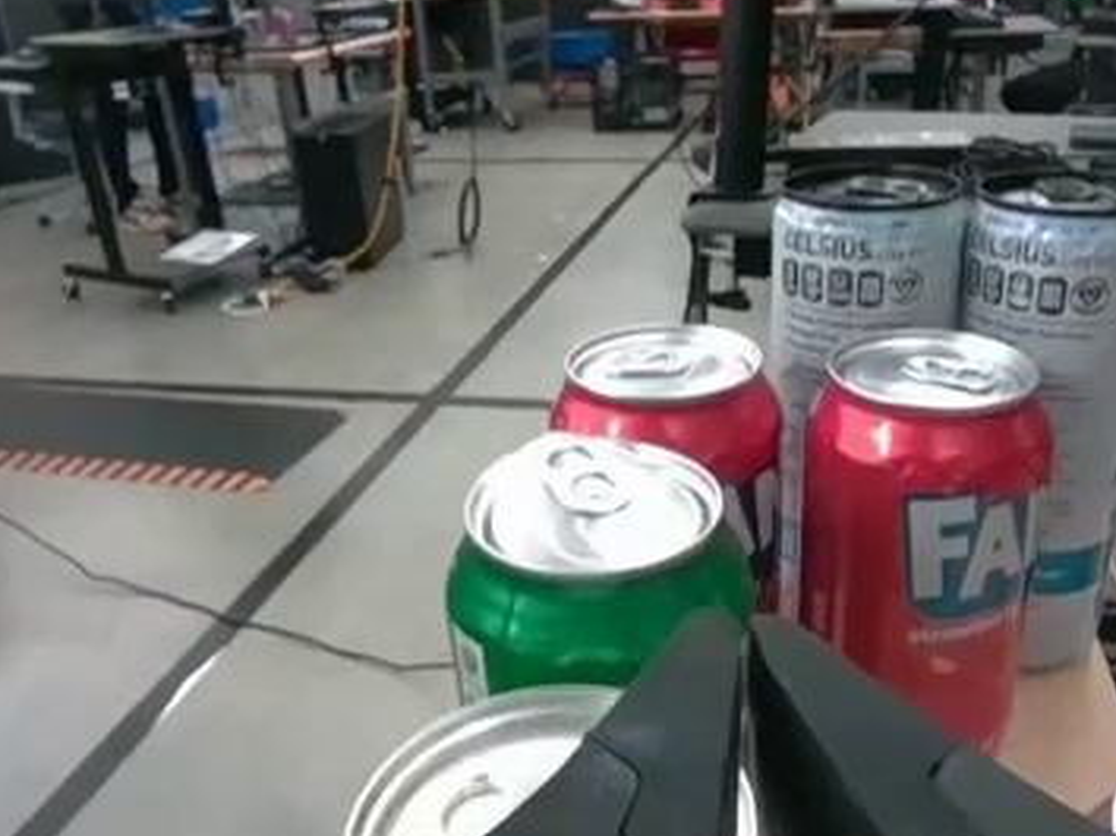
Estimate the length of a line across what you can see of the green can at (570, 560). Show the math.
Physical size ~ 5.8 cm
Edges: (446, 574), (741, 543)
Size in pixels = sqrt((741 - 446)**2 + (574 - 543)**2) = 297 px
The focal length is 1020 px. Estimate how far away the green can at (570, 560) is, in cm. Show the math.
Distance = focal length * physical size / size in pixels = 1020 * 5.8 / 297 = 19.9 cm
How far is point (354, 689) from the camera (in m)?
1.869
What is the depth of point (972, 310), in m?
0.301
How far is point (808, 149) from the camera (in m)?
1.030
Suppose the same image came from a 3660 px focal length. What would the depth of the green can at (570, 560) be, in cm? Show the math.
Distance = focal length * physical size / size in pixels = 3660 * 5.8 / 297 = 71.5 cm
